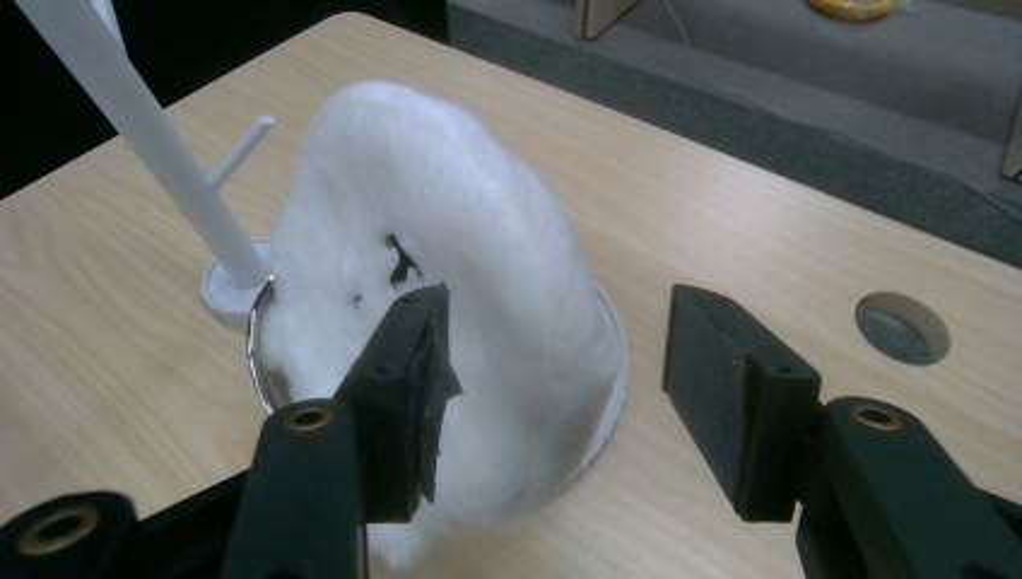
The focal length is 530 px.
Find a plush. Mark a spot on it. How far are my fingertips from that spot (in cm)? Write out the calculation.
Where the fingertips would meet: pixel (551, 319), depth ≈ 11.2 cm
Plush: pixel (483, 242), depth ≈ 13.3 cm
Forward = object depth - fingertip depth = 13.3 - 11.2 = 2.1 cm
Right of the fingertips ≈ -1.6 cm
Down from the fingertips ≈ -1.8 cm
Total distance = sqrt(forward^2 + right^2 + down^2) = sqrt(2.1^2 + (-1.6)^2 + (-1.8)^2) = 3.2 cm
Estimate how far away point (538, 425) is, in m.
0.13
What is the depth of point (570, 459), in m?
0.14
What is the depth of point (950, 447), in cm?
25.9
